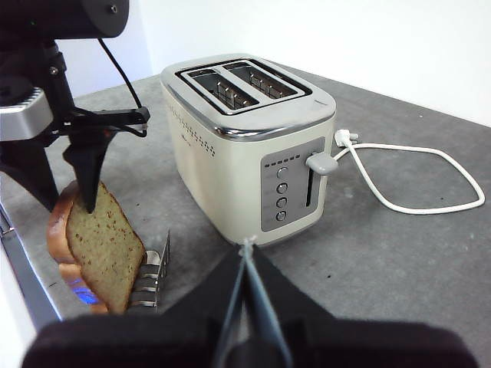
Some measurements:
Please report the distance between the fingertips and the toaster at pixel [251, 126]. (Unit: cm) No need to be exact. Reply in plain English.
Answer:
Distance from the claw tips to the toaster at pixel [251, 126] is estimated at 22 cm.
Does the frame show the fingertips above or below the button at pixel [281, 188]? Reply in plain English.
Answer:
The fingertips appear below the button at pixel [281, 188] in the frame.
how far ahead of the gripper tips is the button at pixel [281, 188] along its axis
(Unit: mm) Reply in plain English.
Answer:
Measured along the approach axis, the fingertips are short of the button at pixel [281, 188] by 240 mm.
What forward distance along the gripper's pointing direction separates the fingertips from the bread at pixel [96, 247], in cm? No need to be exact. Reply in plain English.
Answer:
The remaining forward travel before the fingers are even with the bread at pixel [96, 247] is 17 cm.
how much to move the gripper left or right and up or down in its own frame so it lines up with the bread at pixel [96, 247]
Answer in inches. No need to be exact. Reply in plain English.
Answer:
To line the gripper up with the bread at pixel [96, 247] in its own frame, it should move 6 in left and 4 in down.
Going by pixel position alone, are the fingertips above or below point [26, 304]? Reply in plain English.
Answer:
The fingertips appear above point [26, 304] in the image.
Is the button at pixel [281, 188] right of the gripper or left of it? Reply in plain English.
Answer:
To bring the tool in line with the button at pixel [281, 188], nudge it right.
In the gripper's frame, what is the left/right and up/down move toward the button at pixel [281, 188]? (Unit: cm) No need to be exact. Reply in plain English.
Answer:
To center the button at pixel [281, 188] on the tool axis, the gripper moves 3 cm right and 7 cm down.
